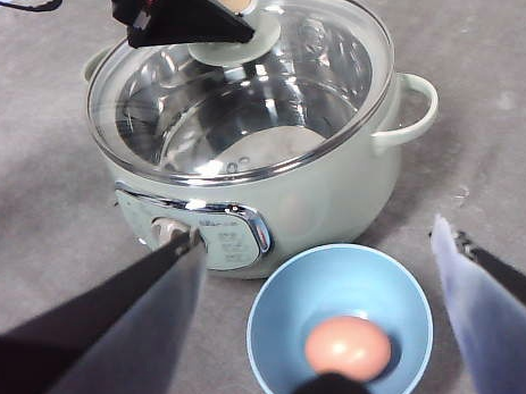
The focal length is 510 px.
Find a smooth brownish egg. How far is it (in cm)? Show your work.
Location: (348, 346)
Endpoints: (307, 339), (391, 355)
Span in pixels = √((391 - 307)² + (355 - 339)²) = 86 px
Physical span ≈ 5.8 cm
Depth = focal length × physical span / span in pixels = 510 × 5.8 / 86 = 34.4 cm
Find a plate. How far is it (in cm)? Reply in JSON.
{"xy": [276, 327], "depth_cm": 35.9}
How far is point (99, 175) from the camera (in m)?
0.527
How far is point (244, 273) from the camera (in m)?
0.384
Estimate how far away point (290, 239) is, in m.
0.365
